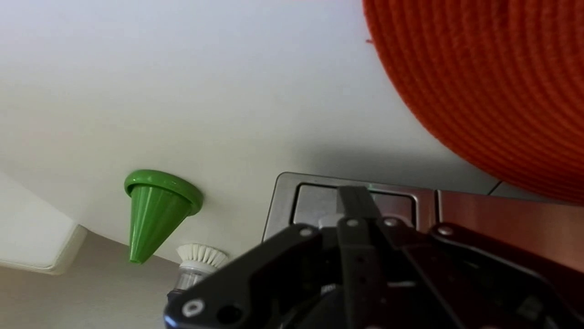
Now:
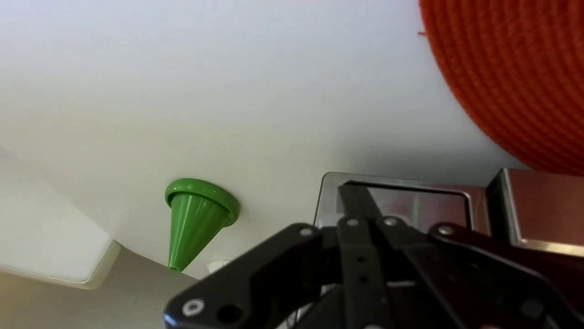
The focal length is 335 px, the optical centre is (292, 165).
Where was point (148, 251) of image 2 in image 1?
[115, 235]
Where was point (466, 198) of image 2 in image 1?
[414, 200]
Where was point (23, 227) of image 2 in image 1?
out of view
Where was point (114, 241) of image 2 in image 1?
[79, 226]
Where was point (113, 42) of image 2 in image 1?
[48, 35]
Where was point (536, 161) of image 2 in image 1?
[483, 162]
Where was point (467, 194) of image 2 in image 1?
[415, 197]
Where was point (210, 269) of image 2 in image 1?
[180, 254]
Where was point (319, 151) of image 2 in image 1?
[277, 148]
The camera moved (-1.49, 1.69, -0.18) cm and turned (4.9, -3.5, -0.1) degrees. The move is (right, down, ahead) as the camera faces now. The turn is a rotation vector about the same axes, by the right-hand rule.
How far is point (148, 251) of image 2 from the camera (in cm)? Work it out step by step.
In image 1: (115, 235)
Lens distortion: small
With the camera's turn undone = (115, 235) rotated by (-4.9, 3.5, 0.1) degrees = (137, 263)
Shift in y = 263 - 251 = 12 px
Pixels from centre = 263 - 165 = 98 px
Depth = (focal length · move down - pixels from centre · move ahead) / shift = (335 · 1.69 - 98 · (-0.18)) / 12 = (566.15 - (-17.64)) / 12 = 583.79 / 12 = 48.6 cm
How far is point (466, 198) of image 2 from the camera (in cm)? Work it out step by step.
In image 1: (414, 200)
Lens distortion: small
With the camera's turn undone = (414, 200) rotated by (-4.9, 3.5, 0.1) degrees = (439, 231)
Shift in y = 231 - 198 = 33 px
Pixels from centre = 231 - 165 = 66 px
Depth = (focal length · move down - pixels from centre · move ahead) / shift = (335 · 1.69 - 66 · (-0.18)) / 33 = (566.15 - (-11.88)) / 33 = 578.03 / 33 = 17.5 cm
